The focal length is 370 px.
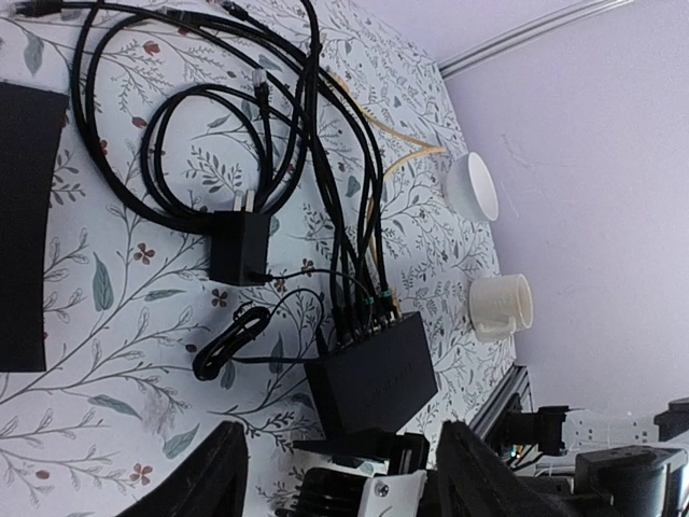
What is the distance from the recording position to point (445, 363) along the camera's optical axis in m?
0.468

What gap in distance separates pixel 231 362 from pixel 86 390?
105 mm

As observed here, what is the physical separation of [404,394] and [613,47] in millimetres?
807

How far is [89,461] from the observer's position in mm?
154

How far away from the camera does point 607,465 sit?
16.2 cm

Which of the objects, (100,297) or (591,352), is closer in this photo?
(100,297)

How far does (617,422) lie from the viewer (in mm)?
374

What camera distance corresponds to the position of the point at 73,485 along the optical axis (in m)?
0.141

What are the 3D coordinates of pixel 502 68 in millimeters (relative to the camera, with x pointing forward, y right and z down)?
(724, 373, -431)

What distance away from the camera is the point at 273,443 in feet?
0.824

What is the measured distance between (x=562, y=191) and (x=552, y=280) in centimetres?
19.5

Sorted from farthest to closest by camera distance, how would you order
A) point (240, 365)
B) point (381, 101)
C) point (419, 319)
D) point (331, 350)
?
point (381, 101) > point (419, 319) > point (331, 350) > point (240, 365)

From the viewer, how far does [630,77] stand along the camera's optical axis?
1.775ft

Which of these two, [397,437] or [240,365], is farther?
[240,365]

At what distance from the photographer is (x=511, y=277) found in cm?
53.8

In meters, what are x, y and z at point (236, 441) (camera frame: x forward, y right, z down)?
(0.090, -0.029, 0.052)

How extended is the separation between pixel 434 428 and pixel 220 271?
0.336 metres

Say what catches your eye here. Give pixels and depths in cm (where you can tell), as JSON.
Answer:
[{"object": "white cup", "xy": [474, 186]}, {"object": "cables", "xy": [313, 129]}, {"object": "switch", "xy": [371, 377], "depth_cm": 31.3}, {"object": "adapter", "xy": [239, 246], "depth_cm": 23.3}, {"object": "plugs", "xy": [365, 315], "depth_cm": 34.3}]
